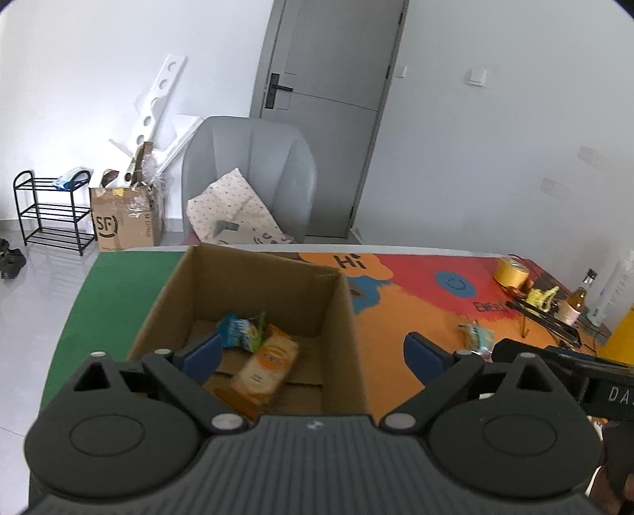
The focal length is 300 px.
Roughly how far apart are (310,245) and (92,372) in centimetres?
49.2

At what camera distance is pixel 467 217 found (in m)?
1.18

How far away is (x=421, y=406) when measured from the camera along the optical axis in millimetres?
65

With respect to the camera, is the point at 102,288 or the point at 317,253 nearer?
the point at 102,288

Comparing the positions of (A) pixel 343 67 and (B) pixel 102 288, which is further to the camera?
(A) pixel 343 67

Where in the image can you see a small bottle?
[574,302]

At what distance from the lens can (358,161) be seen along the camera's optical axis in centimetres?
199.4

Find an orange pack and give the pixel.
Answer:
(266, 368)

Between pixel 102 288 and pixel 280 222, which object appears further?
pixel 280 222

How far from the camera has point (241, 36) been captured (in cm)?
131.7

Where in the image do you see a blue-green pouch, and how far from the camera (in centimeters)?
(241, 328), 28.8 centimeters

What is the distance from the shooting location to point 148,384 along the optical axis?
8.1cm

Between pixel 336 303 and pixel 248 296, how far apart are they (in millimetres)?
92

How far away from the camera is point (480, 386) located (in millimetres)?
82

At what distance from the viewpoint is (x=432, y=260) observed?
0.61 metres

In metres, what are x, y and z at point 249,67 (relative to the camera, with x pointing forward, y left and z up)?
(1.447, 0.388, 1.181)

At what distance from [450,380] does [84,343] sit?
1.150ft

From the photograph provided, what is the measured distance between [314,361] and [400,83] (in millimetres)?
1906

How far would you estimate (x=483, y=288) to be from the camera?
55.2 cm

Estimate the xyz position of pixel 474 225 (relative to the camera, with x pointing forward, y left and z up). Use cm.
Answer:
(114.5, -69.4, 17.3)
